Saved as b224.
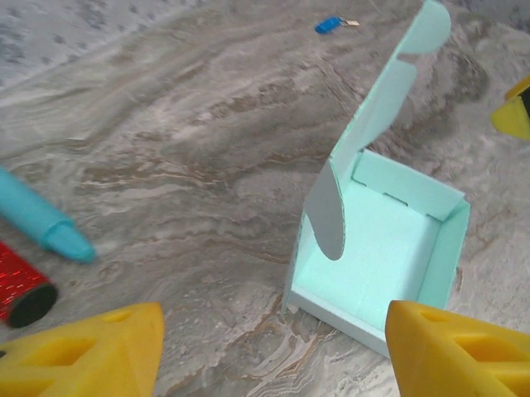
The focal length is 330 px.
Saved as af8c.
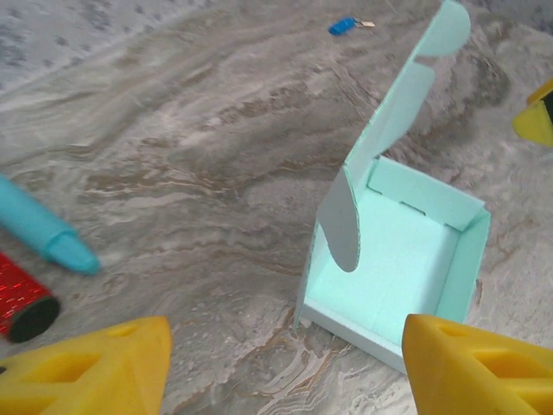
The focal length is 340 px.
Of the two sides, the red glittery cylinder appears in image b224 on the left.
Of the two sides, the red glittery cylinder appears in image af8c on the left.
